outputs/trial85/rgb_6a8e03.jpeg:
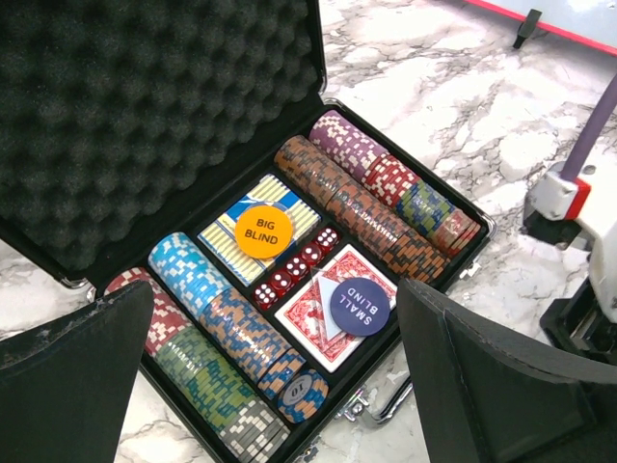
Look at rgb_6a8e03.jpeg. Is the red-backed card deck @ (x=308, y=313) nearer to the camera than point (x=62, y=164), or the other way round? point (x=62, y=164)
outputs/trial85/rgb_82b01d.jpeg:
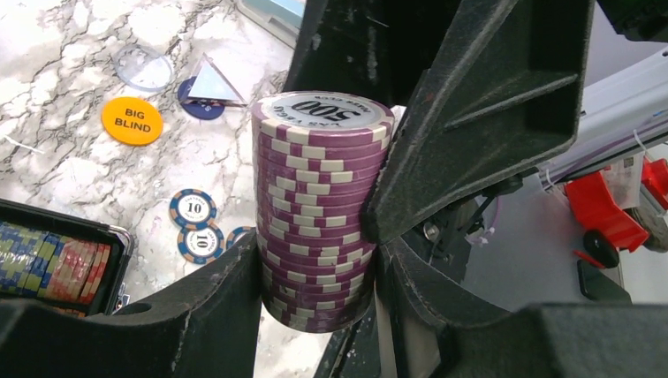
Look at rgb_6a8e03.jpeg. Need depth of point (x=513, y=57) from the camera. 49.9 centimeters
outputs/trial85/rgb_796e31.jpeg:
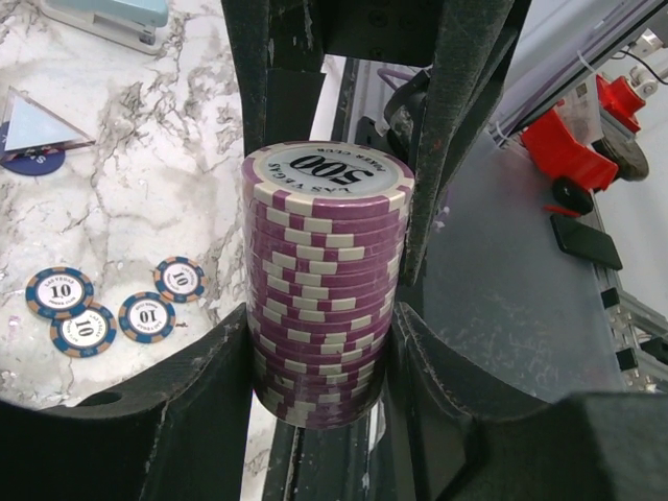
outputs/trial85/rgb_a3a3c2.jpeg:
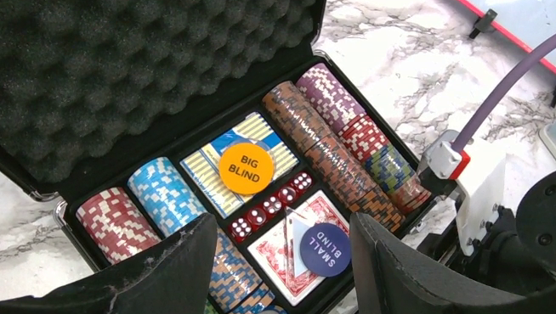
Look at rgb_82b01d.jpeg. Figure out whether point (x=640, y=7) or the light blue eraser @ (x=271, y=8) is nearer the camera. point (x=640, y=7)
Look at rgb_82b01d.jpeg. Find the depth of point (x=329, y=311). 11.9 centimeters
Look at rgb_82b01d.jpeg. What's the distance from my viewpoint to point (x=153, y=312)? 7.0 centimeters
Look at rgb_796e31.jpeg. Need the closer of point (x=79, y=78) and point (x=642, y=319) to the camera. point (x=79, y=78)
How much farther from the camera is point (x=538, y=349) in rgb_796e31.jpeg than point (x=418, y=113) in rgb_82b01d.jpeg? 47.7 centimeters
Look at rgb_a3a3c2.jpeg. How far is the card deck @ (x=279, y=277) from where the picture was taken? 31.6 centimeters
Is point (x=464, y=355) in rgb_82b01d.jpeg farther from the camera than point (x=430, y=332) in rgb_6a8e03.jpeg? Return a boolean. false
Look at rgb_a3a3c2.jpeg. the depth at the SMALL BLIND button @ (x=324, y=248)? 32.1 centimeters
